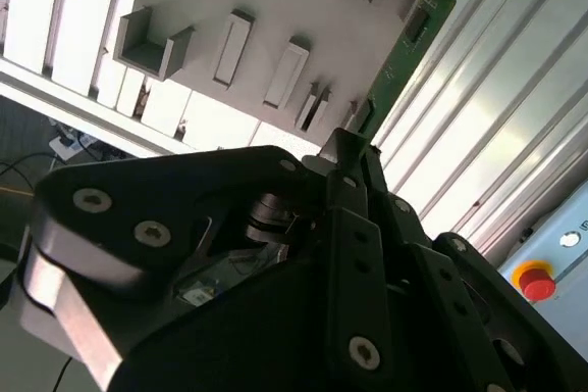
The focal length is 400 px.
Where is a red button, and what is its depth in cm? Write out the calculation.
Pixel: (535, 282)
Endpoints: (530, 270), (544, 299)
Apparent span = sqrt((544 - 530)**2 + (299 - 270)**2) = 32 px
True span ~ 3.0 cm
Depth = focal length * true span / apparent span = 400 * 3.0 / 32 = 37.5 cm
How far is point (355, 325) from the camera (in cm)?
6.7
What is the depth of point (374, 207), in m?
0.129
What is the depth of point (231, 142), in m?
0.367
